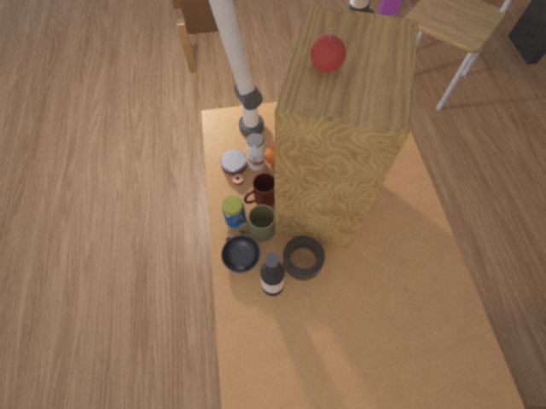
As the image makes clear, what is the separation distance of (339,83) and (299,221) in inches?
16.14

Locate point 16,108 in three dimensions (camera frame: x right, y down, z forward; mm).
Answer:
(-1663, -623, 2272)

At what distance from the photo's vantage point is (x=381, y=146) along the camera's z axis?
1.917ft

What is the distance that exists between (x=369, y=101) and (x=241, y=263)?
0.584 meters

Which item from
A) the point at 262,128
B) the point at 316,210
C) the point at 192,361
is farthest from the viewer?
the point at 192,361

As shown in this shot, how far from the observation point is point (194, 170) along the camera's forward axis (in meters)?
2.043

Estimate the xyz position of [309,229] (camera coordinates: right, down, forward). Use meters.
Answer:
(0.099, 0.068, 0.953)

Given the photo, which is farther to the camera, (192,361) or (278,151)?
(192,361)

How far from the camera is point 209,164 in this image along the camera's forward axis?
3.754ft

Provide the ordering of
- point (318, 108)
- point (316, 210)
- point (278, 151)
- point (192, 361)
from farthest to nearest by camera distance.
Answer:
point (192, 361) > point (316, 210) > point (278, 151) > point (318, 108)

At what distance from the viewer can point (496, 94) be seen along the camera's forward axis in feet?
7.541

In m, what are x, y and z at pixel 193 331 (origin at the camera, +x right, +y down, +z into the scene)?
(-0.373, 0.593, 1.638)

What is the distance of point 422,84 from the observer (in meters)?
2.341

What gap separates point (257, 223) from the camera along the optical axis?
41.05 inches

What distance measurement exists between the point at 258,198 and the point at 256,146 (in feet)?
0.504

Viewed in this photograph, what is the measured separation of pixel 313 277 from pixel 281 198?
26.6 cm

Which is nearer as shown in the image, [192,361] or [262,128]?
[262,128]

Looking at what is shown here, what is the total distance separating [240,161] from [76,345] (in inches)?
48.48

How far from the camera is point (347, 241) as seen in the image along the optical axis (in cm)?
96.2

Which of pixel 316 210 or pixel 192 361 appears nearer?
pixel 316 210

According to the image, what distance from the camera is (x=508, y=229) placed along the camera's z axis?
1860 millimetres

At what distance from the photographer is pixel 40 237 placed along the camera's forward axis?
1.859 meters

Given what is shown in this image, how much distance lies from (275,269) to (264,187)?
1.208ft
